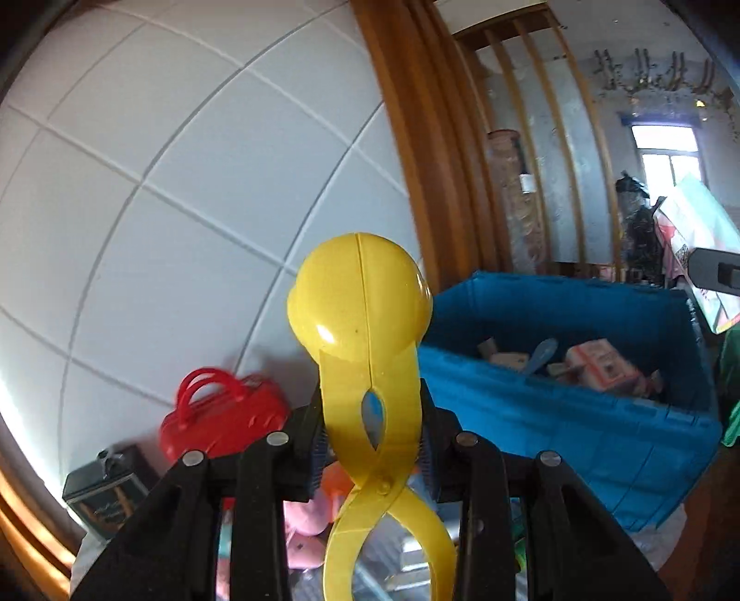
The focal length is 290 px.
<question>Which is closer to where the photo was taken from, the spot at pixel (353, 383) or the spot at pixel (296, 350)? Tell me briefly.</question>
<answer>The spot at pixel (353, 383), by the look of it.</answer>
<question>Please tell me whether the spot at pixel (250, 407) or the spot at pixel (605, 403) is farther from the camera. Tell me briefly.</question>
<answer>I think the spot at pixel (250, 407).</answer>
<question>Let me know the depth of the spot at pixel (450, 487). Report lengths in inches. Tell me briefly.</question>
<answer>It's about 2.5 inches away.</answer>
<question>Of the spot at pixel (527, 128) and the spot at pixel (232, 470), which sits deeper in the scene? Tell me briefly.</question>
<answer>I think the spot at pixel (527, 128).</answer>
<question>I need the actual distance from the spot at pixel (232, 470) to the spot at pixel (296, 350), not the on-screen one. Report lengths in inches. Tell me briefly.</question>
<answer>About 26.6 inches apart.</answer>
